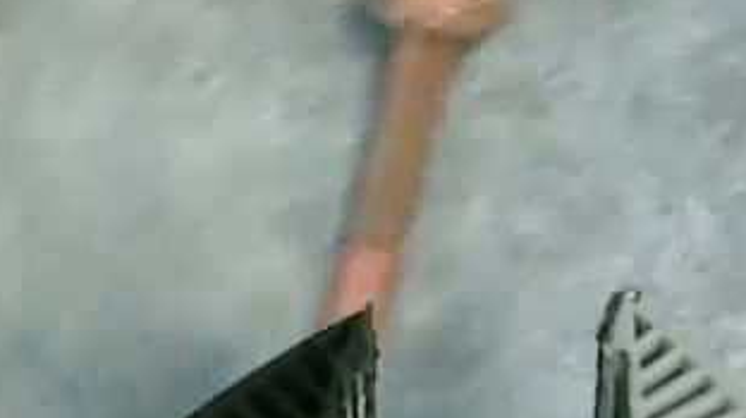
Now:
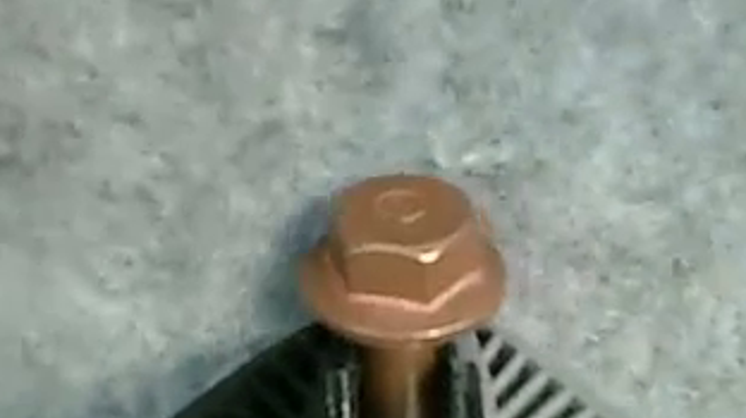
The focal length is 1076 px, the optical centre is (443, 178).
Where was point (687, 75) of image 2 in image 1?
out of view
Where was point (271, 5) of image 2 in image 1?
out of view
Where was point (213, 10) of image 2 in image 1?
out of view
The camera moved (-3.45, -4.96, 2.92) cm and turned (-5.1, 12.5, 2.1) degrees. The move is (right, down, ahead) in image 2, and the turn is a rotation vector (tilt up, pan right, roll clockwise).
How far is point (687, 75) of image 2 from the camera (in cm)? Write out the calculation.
Same point in image 1: out of view, so can't triangulate
Depth ≈ 11.0 cm
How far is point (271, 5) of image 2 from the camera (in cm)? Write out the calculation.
Same point in image 1: out of view, so can't triangulate
Depth ≈ 10.3 cm
